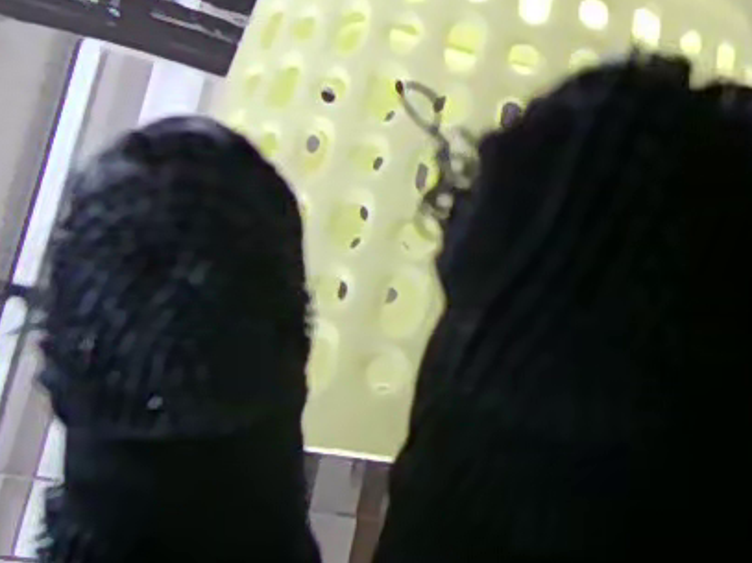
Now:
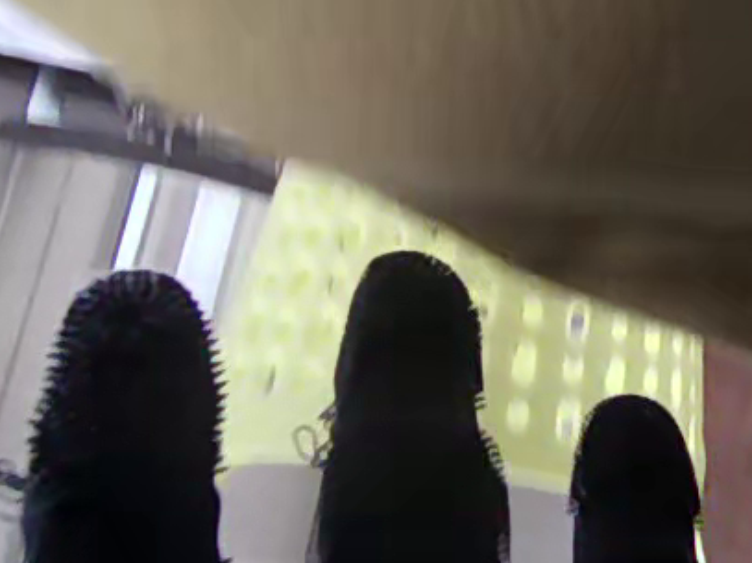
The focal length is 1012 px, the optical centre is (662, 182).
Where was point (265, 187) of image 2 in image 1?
[232, 66]
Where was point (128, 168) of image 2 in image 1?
[65, 33]
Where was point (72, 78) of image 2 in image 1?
out of view
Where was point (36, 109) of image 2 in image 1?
out of view
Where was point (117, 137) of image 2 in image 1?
out of view
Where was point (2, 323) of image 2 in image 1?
out of view
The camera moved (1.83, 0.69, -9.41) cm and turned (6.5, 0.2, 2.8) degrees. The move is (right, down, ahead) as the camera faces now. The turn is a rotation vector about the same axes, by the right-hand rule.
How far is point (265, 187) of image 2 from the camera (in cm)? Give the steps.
In image 1: (232, 66)
Lens distortion: small
Without the rotation = (232, 66) rotated by (-6.5, -0.2, -2.8) degrees = (228, 202)
Parallax in x = 228 - 265 = -37 px
Pixels from centre = 228 - 662 = -434 px
Depth = (focal length * move right - pixels from centre * move ahead) / parallax = (1012 * 1.83 - (-434) * (-9.41)) / (-37) = (1851.96 - 4083.94) / (-37) = -2231.98 / (-37) = 60.3 cm
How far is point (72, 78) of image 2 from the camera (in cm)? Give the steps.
In image 1: out of view, so can't triangulate
Depth ~ 55.2 cm
